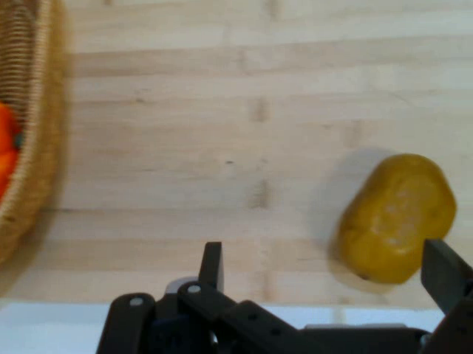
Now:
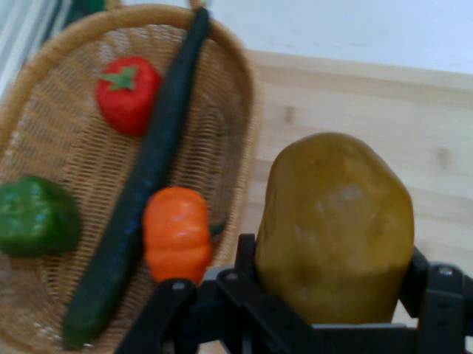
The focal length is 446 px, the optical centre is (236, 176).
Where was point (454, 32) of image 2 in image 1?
out of view
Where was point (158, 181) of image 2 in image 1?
out of view
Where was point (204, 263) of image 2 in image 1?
[12, 173]
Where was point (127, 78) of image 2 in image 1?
out of view
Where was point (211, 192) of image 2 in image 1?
[28, 102]
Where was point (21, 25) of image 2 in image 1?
out of view
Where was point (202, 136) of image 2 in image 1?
[6, 40]
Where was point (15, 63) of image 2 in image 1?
out of view
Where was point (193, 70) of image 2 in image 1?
out of view
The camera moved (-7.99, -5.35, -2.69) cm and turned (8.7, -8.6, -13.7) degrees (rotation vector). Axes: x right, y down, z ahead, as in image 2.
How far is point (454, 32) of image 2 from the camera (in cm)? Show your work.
Same point in image 1: out of view, so can't triangulate
Depth ≈ 50.1 cm
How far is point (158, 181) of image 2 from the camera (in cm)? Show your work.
Same point in image 1: out of view, so can't triangulate
Depth ≈ 41.4 cm
